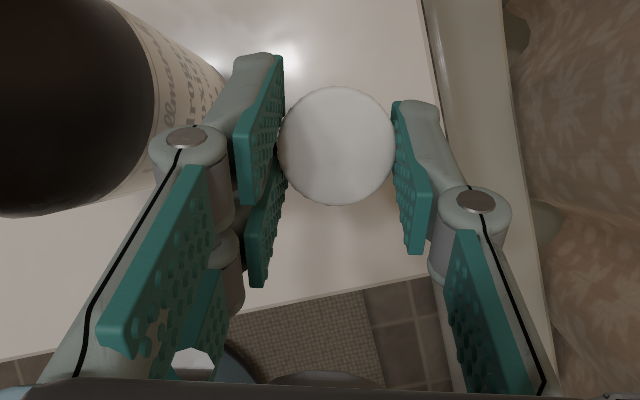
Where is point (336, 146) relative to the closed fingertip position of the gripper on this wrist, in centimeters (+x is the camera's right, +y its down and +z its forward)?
(0.0, -0.3, -0.1)

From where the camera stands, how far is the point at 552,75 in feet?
1.66

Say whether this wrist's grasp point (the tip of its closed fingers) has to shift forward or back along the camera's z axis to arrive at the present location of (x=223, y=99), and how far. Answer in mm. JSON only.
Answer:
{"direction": "back", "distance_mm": 22}

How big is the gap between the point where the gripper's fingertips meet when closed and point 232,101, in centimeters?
3.6

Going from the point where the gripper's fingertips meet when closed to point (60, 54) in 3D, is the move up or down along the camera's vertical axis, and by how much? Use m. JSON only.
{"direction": "up", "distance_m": 0.018}

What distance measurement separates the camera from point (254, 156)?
10.1cm

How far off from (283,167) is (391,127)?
0.03 meters

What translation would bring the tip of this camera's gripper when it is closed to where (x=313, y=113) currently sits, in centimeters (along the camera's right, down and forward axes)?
(-0.6, -1.2, -0.2)

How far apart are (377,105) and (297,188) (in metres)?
0.03

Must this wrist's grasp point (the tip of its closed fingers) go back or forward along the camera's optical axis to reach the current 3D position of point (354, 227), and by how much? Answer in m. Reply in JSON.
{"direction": "forward", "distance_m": 0.128}

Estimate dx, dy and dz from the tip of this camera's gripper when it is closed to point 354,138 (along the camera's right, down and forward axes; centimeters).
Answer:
(0.5, -0.5, -0.1)

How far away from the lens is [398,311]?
107.2 centimetres

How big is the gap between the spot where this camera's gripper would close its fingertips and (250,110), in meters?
0.03

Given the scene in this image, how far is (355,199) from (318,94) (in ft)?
0.10

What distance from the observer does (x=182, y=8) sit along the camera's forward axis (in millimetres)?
249

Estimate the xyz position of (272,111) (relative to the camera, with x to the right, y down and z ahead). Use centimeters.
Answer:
(-1.2, -2.2, 12.2)

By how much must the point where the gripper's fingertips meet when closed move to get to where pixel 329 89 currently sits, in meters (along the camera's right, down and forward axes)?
(-0.002, -0.018, -0.003)

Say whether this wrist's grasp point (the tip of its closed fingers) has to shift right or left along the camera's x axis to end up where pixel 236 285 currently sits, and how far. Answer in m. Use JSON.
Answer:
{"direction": "left", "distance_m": 0.024}

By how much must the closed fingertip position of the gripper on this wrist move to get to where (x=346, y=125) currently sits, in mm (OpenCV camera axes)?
(3, -8, -2)

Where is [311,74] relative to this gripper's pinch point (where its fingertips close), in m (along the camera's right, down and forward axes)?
(-0.009, -0.054, 0.119)
